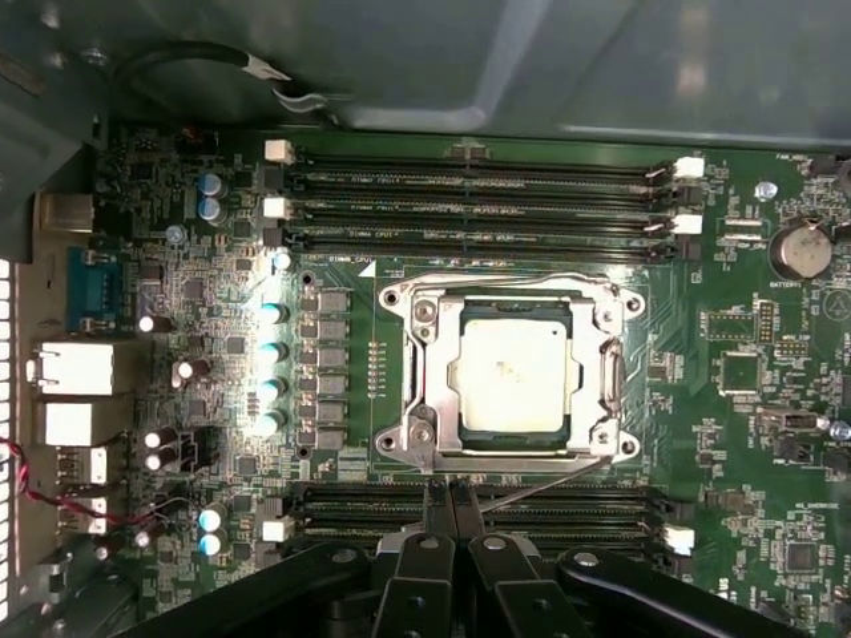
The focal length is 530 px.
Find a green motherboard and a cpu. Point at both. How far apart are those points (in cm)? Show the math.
Green motherboard: pixel (758, 440), depth ≈ 21.2 cm
Cpu: pixel (515, 376), depth ≈ 20.0 cm
Difference in the image plane ≈ 10.5 cm
Depth difference = 21.2 − 20.0 = 1.2 cm
Total distance = √(difference in the image plane² + depth difference²) = √(10.5² + 1.2²) = 10.6 cm
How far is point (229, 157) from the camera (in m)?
0.20
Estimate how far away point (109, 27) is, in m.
0.14
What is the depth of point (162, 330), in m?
0.20
